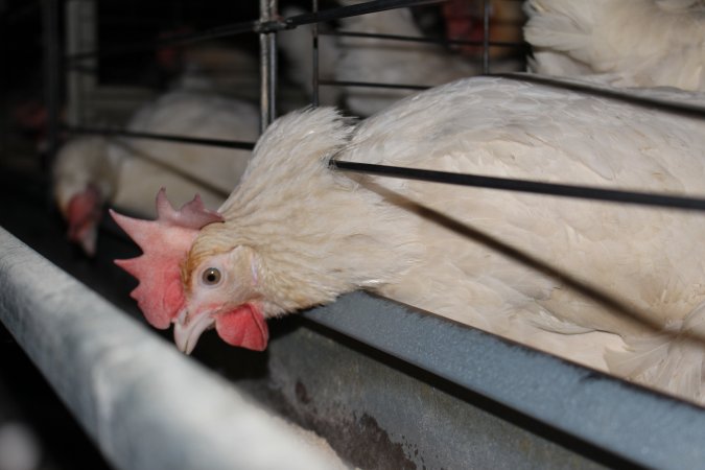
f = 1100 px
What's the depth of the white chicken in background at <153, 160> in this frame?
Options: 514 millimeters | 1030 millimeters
1030 millimeters
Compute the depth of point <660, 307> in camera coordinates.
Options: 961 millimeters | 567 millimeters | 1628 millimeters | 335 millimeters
567 millimeters
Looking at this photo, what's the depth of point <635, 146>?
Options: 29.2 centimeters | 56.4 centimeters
56.4 centimeters
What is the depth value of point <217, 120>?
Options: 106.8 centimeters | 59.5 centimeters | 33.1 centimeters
106.8 centimeters
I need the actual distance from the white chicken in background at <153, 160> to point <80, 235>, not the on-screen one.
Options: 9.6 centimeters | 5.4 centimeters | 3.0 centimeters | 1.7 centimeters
9.6 centimeters
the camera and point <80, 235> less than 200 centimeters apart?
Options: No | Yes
Yes
